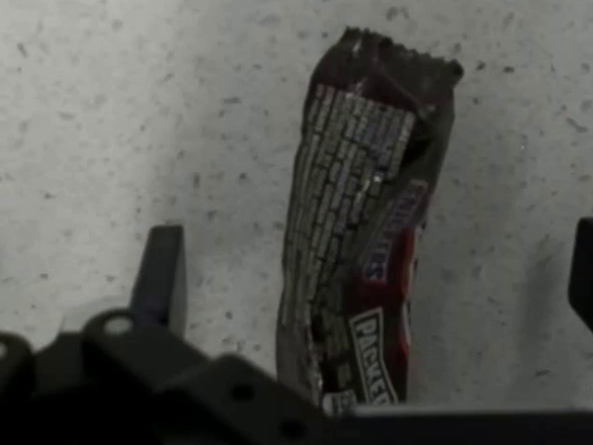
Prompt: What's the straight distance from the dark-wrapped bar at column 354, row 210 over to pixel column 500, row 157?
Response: around 5.0 cm

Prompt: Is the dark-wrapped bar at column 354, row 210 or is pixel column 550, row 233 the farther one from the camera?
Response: pixel column 550, row 233

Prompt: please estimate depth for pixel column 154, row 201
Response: around 16.9 cm

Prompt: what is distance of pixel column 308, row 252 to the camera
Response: around 14.8 cm

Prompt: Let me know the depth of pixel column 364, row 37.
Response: around 14.7 cm

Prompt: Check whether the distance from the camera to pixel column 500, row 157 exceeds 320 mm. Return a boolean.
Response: false

